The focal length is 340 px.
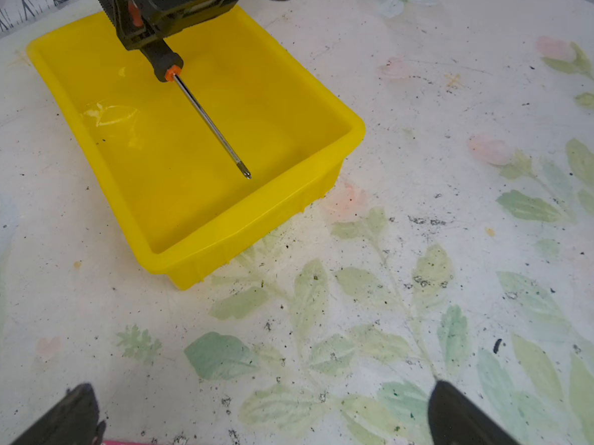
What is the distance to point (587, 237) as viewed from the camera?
12.27 inches

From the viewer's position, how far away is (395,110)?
1.196 feet

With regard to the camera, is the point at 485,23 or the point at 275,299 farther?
the point at 485,23

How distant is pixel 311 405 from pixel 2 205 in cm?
30.9

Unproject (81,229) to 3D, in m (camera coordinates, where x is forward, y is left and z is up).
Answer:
(0.278, 0.188, -0.005)

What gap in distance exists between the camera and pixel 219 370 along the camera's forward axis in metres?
0.240

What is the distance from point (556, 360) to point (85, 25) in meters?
0.463

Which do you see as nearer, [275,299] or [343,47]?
[275,299]

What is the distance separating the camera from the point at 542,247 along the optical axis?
304 millimetres

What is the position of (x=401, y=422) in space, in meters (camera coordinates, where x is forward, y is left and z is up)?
(0.237, -0.068, -0.125)

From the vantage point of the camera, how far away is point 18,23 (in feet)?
1.346

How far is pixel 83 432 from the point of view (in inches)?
3.29

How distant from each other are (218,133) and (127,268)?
129 mm

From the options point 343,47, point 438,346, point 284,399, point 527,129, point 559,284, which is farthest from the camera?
point 343,47

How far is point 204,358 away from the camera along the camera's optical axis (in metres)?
0.242

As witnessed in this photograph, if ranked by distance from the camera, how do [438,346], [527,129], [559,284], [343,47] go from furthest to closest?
[343,47]
[527,129]
[559,284]
[438,346]

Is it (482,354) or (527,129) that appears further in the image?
(527,129)

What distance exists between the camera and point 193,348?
0.245 m

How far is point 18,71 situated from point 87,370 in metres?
0.331

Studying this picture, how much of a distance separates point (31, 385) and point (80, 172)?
0.172m

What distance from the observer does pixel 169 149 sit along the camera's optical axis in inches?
12.57

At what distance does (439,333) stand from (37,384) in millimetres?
292

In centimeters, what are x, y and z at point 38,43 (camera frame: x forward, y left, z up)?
(27.3, 22.6, 14.7)
